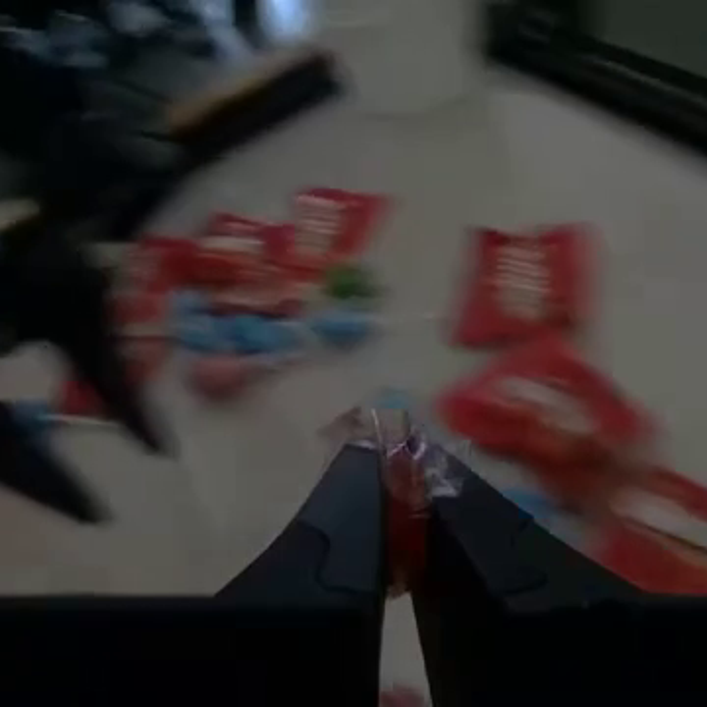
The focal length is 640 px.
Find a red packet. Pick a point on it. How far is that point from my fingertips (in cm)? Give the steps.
Where the fingertips would meet: pixel (397, 466), depth ~ 10.9 cm
Red packet: pixel (529, 277), depth ~ 34.9 cm
Forward = object depth - fingertip depth = 34.9 - 10.9 = 24.0 cm
Right of the fingertips ~ 9.5 cm
Down from the fingertips ~ -6.2 cm
Total distance = sqrt(forward**2 + right**2 + down**2) = sqrt(24.0**2 + 9.5**2 + (-6.2)**2) = 26.5 cm
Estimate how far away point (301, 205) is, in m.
0.471
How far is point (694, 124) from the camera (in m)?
0.383
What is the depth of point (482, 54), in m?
0.541
